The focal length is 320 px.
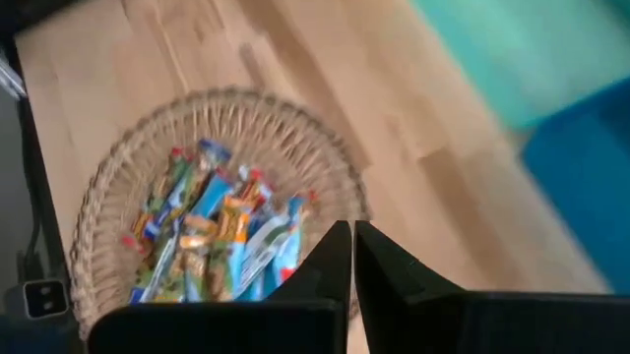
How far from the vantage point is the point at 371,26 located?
0.401 metres

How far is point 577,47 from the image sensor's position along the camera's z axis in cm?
35.1

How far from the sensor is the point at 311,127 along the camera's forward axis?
1.253ft

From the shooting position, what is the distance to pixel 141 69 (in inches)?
17.63

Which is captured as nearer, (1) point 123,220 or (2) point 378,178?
(2) point 378,178

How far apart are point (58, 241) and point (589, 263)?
1.999ft

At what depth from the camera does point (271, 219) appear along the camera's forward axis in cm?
34.0

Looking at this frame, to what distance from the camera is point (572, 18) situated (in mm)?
359

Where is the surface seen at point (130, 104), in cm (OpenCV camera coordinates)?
(-26.3, -10.1, 43.7)

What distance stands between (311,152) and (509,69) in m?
0.244

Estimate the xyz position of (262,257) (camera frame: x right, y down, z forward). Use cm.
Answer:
(-6.0, 8.0, 32.5)

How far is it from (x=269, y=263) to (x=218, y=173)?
0.123m

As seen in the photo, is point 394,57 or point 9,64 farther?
point 9,64

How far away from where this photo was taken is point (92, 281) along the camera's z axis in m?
0.388

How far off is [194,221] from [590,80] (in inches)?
17.81

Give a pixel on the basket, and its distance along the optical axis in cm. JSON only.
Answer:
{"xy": [108, 206], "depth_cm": 40.9}

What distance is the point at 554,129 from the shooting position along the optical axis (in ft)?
1.106
